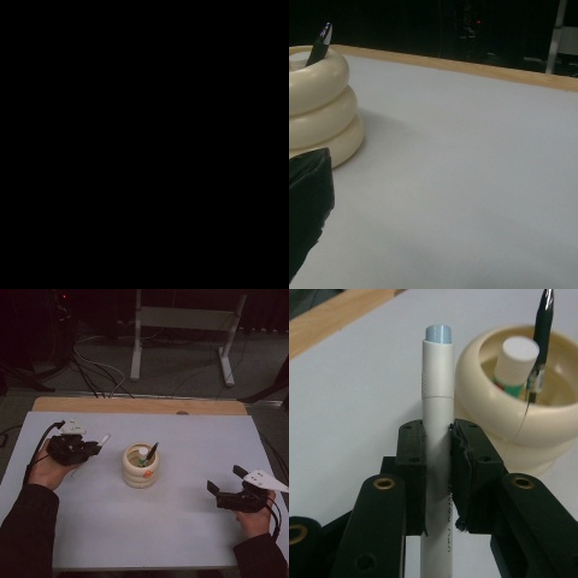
Report the depth value at the spot at pixel (307, 325).
a) 27.2 inches
b) 14.7 inches
=> b
Report the depth value at the spot at pixel (333, 315).
a) 31.6 inches
b) 133.0 inches
c) 15.4 inches
d) 64.8 inches
=> c
Report the depth value at the spot at pixel (370, 333).
a) 43.0 inches
b) 13.5 inches
c) 24.0 inches
=> b
